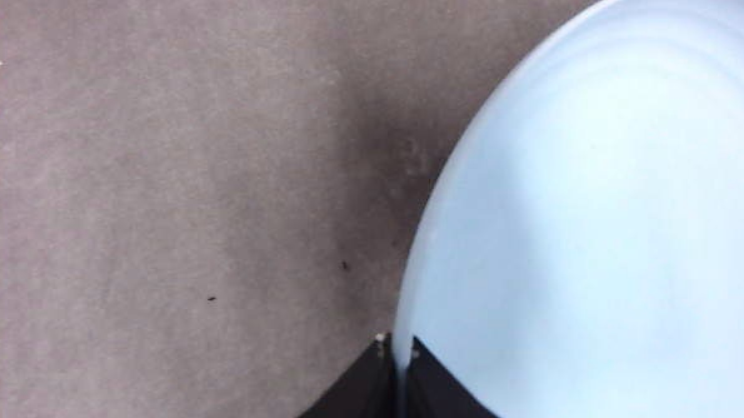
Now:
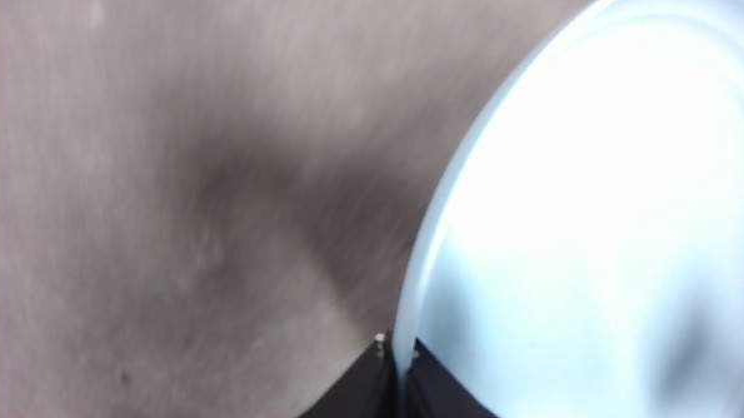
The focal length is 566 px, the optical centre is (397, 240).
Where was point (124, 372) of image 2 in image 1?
[345, 267]
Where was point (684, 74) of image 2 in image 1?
out of view
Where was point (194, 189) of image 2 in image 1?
[406, 119]
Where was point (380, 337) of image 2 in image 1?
on the gripper
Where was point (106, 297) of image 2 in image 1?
[334, 205]
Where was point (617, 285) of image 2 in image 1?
out of view
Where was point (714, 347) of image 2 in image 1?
out of view
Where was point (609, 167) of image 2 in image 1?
out of view
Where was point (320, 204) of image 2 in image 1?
hidden
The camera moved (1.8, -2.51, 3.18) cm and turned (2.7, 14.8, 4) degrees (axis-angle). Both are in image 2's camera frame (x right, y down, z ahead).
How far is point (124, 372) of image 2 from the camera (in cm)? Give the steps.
Match in image 1: (345, 267)
Lens distortion: small
Corrected for the turn = (345, 267) rotated by (-2.7, -14.8, -4) degrees = (193, 306)
Shift in x = 193 - 124 = 69 px
Pixels from centre = 193 - 397 = -204 px
Depth = (focal length × move right - pixels from centre × move ahead) / shift = (566 × 1.8 - (-204) × 3.18) / 69 = (1018.8 - (-648.72)) / 69 = 1667.52 / 69 = 24.2 cm
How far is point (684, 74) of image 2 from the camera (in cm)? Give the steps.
Match in image 1: out of view, so can't triangulate
Depth ≈ 17.1 cm
